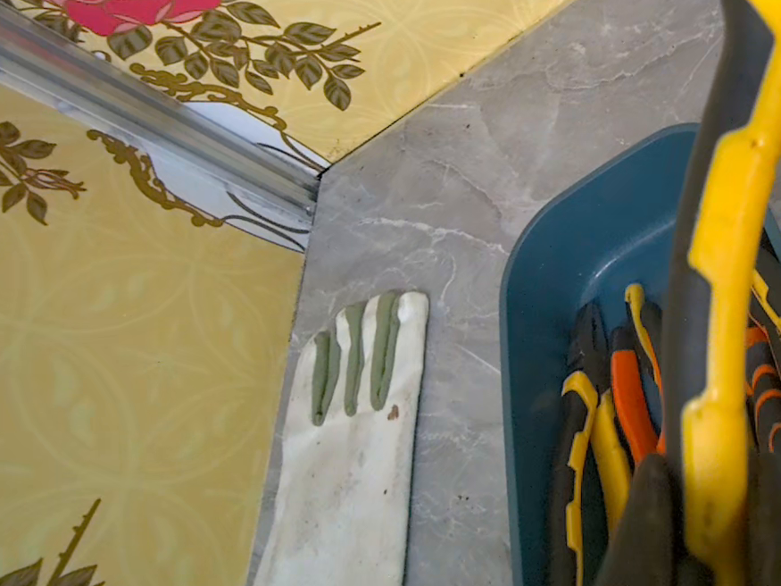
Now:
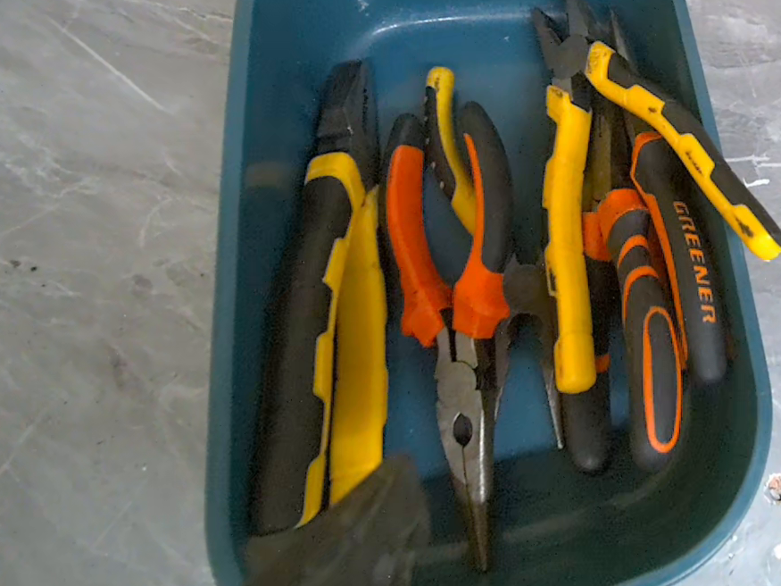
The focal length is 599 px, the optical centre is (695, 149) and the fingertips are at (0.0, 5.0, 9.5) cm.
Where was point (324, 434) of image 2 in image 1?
[579, 574]
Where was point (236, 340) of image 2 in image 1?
[520, 519]
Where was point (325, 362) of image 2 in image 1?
[574, 522]
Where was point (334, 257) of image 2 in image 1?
[575, 446]
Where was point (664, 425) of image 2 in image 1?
out of view
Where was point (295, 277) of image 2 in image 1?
[555, 466]
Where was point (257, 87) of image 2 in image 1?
[520, 348]
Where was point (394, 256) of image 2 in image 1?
[625, 434]
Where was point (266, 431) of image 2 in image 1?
[546, 578]
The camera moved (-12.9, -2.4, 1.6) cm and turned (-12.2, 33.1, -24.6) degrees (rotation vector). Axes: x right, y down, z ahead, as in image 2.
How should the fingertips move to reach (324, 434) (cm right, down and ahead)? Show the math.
Match in image 1: (579, 574)
Lens distortion: small
Without the rotation = (579, 574) rotated by (12.2, -33.1, 24.6) degrees = (-48, 350)
Disparity in x = -48 − 324 = -372 px
Pixels from centre = -48 − 695 = -743 px
Depth = (focal length × move right − pixels from centre × move ahead) ÷ disparity = (599 × (-12.9) − (-743) × 1.6) ÷ (-372) = (-7727.1 − (-1188.8)) ÷ (-372) = -6538.3 ÷ (-372) = 17.6 cm
Right of the camera ≈ -10.9 cm
Down from the camera ≈ 7.9 cm
From the fingertips = (right, down, depth) − fingertips = (-10.9, 7.9, 17.6) − (0.0, 5.0, 9.5) = (-10.9, 2.9, 8.1) cm
Between the fingers? no
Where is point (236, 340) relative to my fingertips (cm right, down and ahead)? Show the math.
Match in image 1: (520, 519)
Lens distortion: small
Without the rotation = (520, 519) rotated by (12.2, -33.1, 24.6) degrees = (-143, 270)
Disparity in x = -143 − 236 = -379 px
Pixels from centre = -143 − 695 = -838 px
Depth = (focal length × move right − pixels from centre × move ahead) ÷ disparity = (599 × (-12.9) − (-838) × 1.6) ÷ (-379) = (-7727.1 − (-1340.8)) ÷ (-379) = -6386.3 ÷ (-379) = 16.9 cm
Right of the camera ≈ -13.0 cm
Down from the camera ≈ 5.1 cm
From the fingertips = (right, down, depth) − fingertips = (-13.0, 5.1, 16.9) − (0.0, 5.0, 9.5) = (-13.0, 0.1, 7.4) cm
Between the fingers? no
